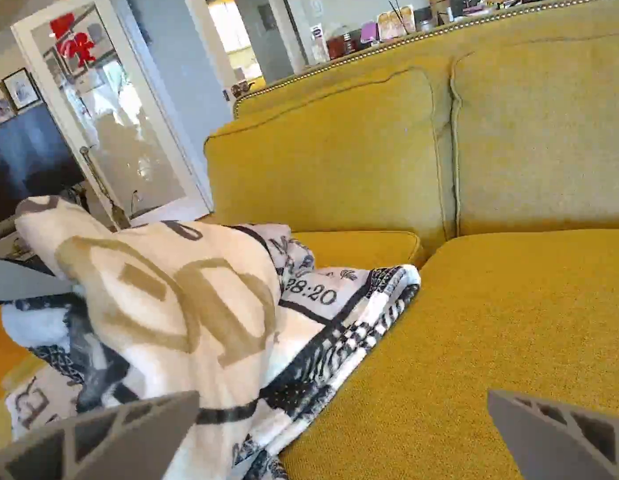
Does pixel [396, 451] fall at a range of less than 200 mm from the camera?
no
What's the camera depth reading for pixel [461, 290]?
~489 mm
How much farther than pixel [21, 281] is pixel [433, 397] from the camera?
~95 mm
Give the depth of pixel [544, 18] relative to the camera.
~761 mm
